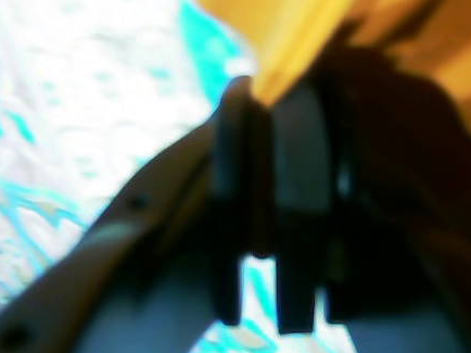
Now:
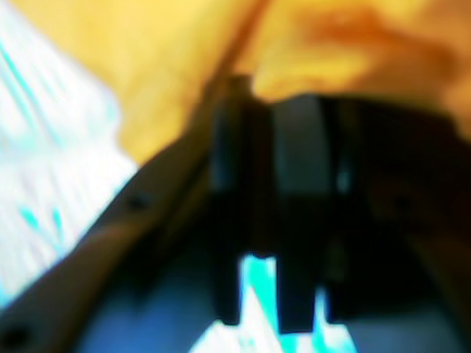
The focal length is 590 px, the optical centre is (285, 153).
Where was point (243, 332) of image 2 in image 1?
hidden
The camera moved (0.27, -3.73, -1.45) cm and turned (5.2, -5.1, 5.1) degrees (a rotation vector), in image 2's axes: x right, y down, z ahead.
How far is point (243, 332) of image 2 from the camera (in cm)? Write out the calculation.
In image 1: hidden, so can't triangulate
Estimated depth ~ 18.7 cm
